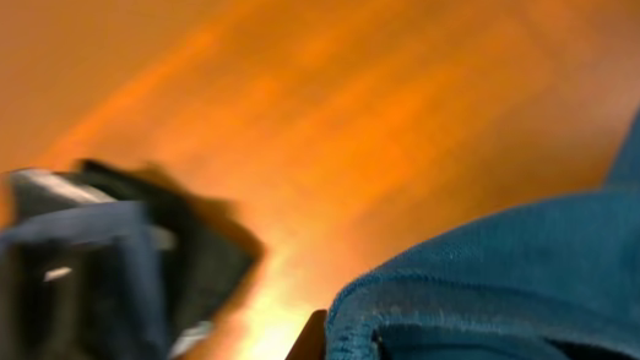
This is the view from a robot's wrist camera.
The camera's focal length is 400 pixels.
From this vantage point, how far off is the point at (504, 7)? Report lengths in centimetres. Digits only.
47.4
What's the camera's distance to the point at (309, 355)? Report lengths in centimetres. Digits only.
7.0
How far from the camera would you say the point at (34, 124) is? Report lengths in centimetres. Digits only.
61.2
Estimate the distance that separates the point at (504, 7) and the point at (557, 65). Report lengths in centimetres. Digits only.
9.8
